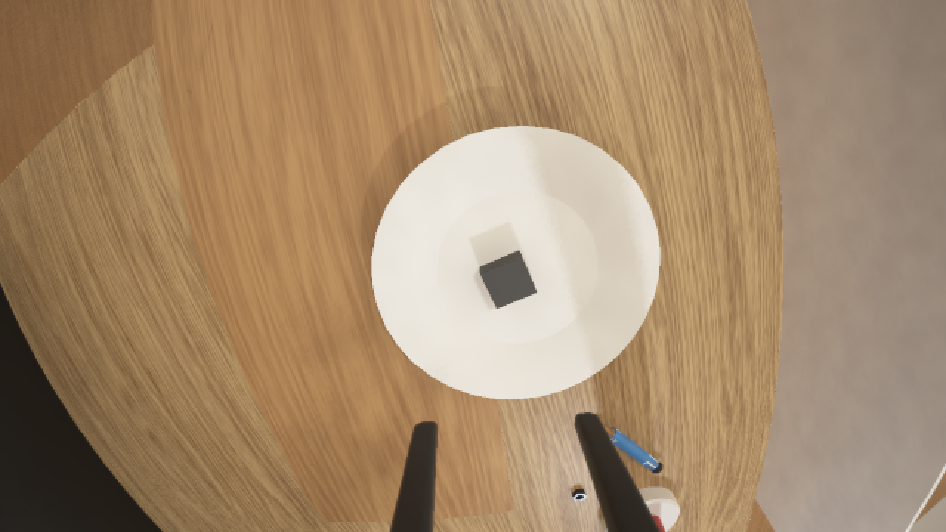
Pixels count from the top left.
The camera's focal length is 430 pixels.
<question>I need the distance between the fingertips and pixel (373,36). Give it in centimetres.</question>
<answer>~24.6 centimeters.</answer>
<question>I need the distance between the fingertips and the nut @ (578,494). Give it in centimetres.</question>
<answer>~34.1 centimeters.</answer>
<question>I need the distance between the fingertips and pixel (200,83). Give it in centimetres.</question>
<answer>~30.6 centimeters.</answer>
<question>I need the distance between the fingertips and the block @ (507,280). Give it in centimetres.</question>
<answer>~17.7 centimeters.</answer>
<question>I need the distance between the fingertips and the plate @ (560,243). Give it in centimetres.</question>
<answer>~19.7 centimeters.</answer>
